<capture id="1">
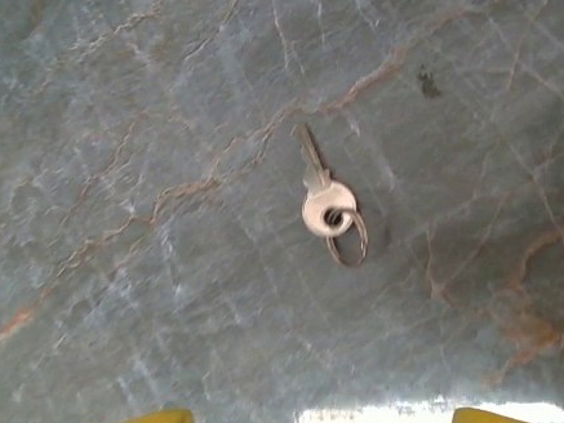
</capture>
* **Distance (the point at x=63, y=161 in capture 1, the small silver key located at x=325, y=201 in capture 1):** 4 inches.
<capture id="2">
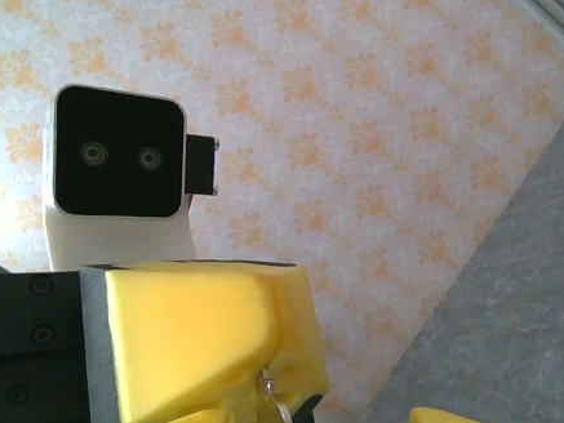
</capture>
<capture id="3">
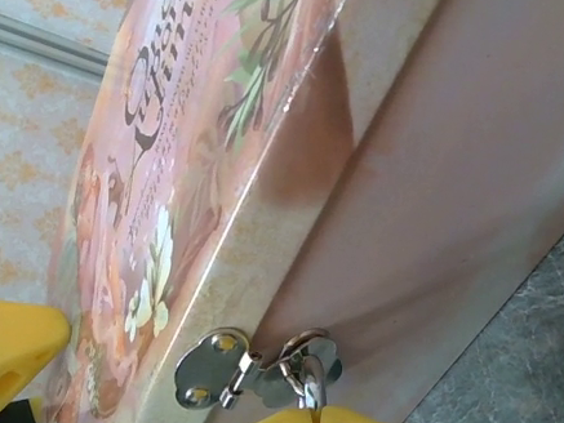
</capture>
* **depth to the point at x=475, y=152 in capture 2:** 30 inches.
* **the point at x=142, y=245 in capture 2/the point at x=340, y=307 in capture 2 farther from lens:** The point at x=340, y=307 in capture 2.
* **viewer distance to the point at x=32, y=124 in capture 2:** 27 inches.
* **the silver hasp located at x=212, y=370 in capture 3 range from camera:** 4 inches.
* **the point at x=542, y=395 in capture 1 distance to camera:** 4 inches.
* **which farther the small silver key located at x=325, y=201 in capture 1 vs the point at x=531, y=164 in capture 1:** The small silver key located at x=325, y=201 in capture 1.
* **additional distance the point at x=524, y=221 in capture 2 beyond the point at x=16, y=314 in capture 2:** 19 inches.
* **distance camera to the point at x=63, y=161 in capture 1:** 7 inches.
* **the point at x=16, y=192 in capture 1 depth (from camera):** 8 inches.
